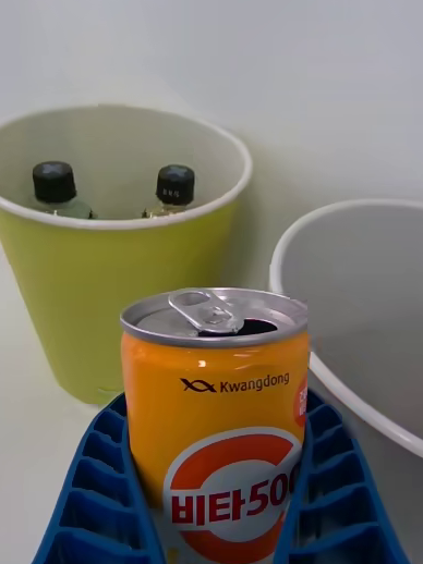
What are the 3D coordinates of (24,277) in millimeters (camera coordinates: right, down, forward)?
(-133, -4, 306)

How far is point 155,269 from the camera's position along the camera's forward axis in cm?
28.4

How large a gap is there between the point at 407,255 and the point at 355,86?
0.126 metres

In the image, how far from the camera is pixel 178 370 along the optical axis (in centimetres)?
10.0

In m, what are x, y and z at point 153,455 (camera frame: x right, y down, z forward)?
(-0.015, 0.044, 0.109)

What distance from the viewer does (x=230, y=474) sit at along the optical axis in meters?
0.105

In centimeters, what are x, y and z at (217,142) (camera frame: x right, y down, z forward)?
(0.5, -12.3, 37.2)

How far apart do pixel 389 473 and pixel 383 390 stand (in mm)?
188

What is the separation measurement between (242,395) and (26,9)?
497 millimetres

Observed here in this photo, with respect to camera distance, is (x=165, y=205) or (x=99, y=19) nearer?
(x=165, y=205)

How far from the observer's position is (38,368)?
1.428ft

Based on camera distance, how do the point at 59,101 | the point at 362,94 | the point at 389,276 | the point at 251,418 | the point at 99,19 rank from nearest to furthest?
the point at 251,418
the point at 362,94
the point at 389,276
the point at 99,19
the point at 59,101

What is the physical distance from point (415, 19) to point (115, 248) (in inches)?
9.06

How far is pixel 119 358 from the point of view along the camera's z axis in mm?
354

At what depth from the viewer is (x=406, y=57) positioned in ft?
0.863

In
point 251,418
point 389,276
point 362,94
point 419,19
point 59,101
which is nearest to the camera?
point 251,418

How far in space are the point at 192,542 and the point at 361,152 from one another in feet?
0.940

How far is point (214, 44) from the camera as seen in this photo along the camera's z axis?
0.334 meters

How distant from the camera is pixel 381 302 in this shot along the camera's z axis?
1.072 ft

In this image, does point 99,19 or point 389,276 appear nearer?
point 389,276

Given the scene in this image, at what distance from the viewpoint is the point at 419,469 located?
0.171 m

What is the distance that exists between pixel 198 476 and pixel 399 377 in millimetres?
298
